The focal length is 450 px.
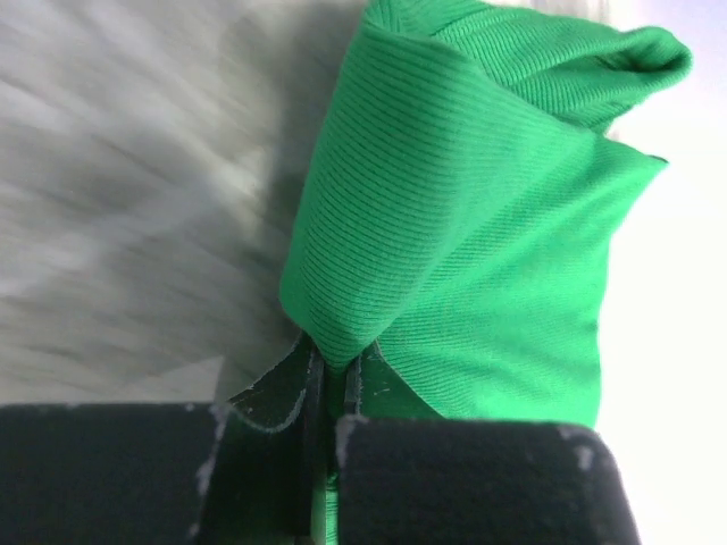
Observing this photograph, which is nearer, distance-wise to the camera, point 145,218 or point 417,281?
point 145,218

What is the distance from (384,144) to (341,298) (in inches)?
1.64

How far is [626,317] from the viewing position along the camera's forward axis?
0.32 metres

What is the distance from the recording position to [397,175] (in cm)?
11.6

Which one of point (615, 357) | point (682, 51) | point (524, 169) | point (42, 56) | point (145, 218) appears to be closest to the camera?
point (42, 56)

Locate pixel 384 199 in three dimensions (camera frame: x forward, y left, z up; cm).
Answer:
(11.7, -0.6, 2.0)

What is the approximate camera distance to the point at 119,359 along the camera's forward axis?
0.12m

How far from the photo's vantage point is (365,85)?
0.367 feet

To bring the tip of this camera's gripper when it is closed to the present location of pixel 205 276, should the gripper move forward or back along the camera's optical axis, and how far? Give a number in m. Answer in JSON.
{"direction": "back", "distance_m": 0.029}

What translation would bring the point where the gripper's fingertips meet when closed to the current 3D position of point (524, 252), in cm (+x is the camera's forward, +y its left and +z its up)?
(4.0, -7.5, 2.7)

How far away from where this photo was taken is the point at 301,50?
0.11 m

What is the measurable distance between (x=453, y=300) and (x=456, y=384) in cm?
3.5

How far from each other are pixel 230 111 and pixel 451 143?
0.183 ft

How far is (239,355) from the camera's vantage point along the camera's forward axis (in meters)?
0.14

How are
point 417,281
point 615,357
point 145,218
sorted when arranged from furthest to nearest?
1. point 615,357
2. point 417,281
3. point 145,218

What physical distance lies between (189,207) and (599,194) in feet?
0.58

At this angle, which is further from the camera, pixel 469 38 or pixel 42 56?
pixel 469 38

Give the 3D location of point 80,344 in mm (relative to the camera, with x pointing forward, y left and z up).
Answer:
(108, 69, -17)

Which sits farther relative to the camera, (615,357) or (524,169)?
(615,357)

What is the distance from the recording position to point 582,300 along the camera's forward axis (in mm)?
225

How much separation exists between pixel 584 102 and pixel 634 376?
30.5cm

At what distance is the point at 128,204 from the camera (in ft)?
0.34

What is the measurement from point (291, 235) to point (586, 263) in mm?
157

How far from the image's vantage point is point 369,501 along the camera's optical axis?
0.03 meters

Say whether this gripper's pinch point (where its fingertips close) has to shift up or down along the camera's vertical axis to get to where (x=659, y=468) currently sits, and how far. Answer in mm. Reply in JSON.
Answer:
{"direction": "down", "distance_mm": 227}

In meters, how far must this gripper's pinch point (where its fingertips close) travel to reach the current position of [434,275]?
0.04

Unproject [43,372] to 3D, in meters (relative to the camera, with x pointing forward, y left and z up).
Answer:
(0.106, 0.077, -0.024)
